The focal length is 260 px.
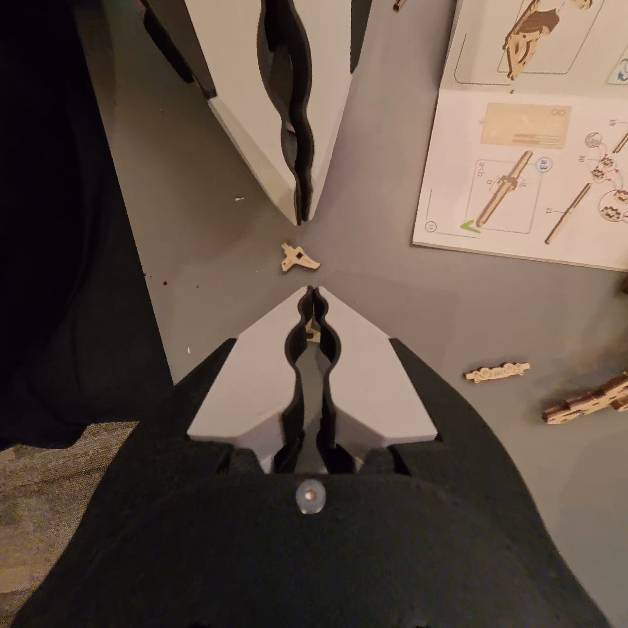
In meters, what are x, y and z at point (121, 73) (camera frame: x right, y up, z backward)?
(-0.132, 0.165, -0.181)

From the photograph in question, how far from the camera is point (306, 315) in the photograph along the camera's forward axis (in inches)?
5.02

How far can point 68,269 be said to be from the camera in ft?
0.621

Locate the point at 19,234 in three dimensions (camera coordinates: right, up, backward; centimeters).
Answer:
(-17.5, 4.7, -15.6)

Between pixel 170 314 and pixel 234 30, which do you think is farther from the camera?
pixel 170 314

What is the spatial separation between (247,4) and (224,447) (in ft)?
0.449

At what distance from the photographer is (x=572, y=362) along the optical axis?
0.469 feet

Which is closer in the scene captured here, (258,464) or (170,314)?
(258,464)

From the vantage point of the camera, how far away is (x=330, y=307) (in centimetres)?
11.2

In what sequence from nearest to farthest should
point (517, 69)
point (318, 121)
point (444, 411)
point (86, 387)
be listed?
point (444, 411), point (318, 121), point (517, 69), point (86, 387)

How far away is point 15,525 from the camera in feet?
3.449

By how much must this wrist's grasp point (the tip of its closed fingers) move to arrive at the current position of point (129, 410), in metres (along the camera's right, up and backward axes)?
(-0.162, -0.099, -0.077)

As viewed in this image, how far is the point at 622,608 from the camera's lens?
0.140 m

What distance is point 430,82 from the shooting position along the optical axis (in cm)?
15.2

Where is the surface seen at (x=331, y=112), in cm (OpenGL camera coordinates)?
(0.8, 9.0, -11.7)

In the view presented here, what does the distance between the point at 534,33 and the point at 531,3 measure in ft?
0.038

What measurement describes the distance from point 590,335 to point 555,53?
0.475 ft

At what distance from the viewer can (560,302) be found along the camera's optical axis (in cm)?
14.3

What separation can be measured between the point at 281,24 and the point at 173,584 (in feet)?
0.550

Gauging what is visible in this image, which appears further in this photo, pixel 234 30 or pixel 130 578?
pixel 234 30

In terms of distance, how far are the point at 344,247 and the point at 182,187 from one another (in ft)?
0.381

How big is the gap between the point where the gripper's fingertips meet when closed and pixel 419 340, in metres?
0.069

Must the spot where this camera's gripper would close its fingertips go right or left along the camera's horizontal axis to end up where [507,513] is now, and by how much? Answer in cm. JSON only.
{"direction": "right", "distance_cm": 3.7}

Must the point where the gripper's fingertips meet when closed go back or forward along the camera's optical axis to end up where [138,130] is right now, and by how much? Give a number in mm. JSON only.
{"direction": "forward", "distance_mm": 27}

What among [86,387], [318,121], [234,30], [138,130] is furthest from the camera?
[86,387]

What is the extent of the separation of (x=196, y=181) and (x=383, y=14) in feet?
0.490

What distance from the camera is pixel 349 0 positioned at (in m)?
0.099
